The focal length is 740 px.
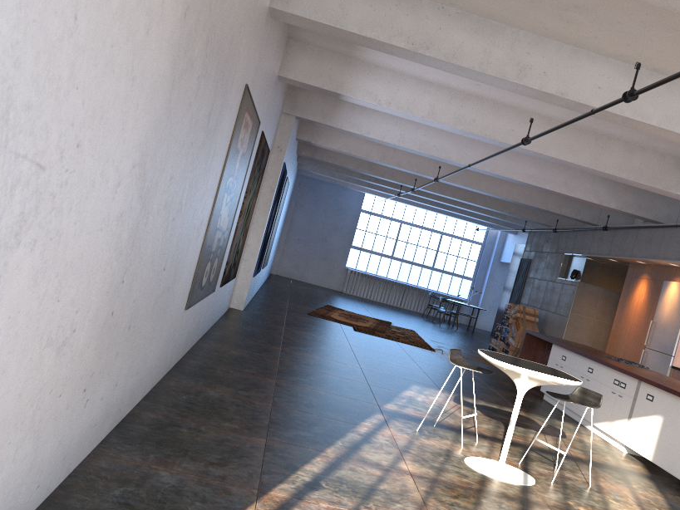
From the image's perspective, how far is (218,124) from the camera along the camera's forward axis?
18.7 feet

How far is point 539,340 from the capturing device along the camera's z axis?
41.9 feet

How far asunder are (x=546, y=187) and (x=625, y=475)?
260 inches

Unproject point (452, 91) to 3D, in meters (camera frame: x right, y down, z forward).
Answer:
(1.52, -2.21, 9.91)

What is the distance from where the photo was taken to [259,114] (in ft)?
28.7

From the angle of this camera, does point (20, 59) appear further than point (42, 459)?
No

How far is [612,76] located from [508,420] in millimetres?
4184

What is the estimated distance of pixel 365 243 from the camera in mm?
26059

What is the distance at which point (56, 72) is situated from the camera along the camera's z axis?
2.24 meters

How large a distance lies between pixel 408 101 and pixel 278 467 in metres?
6.26

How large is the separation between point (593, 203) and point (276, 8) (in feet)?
26.7

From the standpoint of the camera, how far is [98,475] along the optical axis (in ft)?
12.9

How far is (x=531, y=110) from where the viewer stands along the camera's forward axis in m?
9.85

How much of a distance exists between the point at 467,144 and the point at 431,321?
1081 centimetres

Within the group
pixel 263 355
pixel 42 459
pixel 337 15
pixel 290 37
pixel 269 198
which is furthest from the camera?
pixel 269 198

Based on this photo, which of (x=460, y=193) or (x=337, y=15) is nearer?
(x=337, y=15)

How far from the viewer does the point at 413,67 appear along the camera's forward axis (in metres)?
9.44

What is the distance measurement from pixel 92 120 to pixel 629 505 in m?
5.53

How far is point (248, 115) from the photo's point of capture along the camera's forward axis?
7591mm

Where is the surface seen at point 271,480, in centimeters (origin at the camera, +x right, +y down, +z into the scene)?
(-42, 139, 454)

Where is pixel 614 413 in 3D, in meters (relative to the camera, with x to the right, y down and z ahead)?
(3.45, 1.99, 9.04)

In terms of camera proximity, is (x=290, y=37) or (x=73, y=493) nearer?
(x=73, y=493)

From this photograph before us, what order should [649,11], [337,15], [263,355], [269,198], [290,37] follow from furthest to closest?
[269,198] → [290,37] → [263,355] → [337,15] → [649,11]
